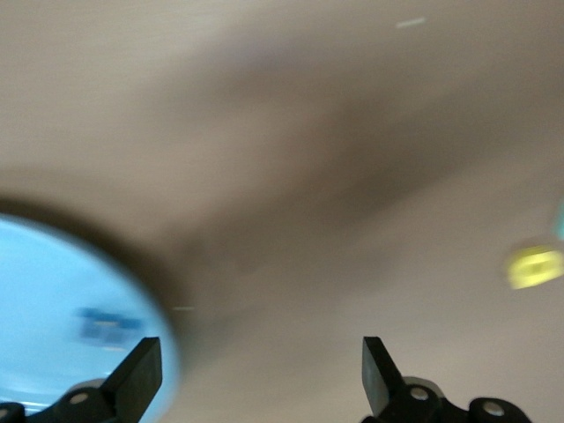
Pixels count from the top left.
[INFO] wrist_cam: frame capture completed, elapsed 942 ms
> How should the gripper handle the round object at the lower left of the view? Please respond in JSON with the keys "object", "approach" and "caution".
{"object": "light blue round plate-like object", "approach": "grasp it gently by the rim and keep it level while lifting", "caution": "a small dark blue item appears to rest on it and could slide off if it is tilted"}
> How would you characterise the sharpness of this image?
Blurry, particularly in the background.
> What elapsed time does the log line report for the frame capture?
The log line reports an elapsed time of 942 ms.
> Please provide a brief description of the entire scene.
Two black gripper fingers extend into the bottom of the view above a beige-grey surface crossed by soft shadows. A light blue round plate-like object bearing a small dark blue item occupies the lower left. A small yellow object and a partly visible light blue-green item lie near the right edge.
> Would you say the surface at 455,358 lies more than 50 centimeters from where the camera is? (yes/no)
No.
> How far off is the surface at 505,49 from whoever took this picture?
Around 16.5 centimeters.
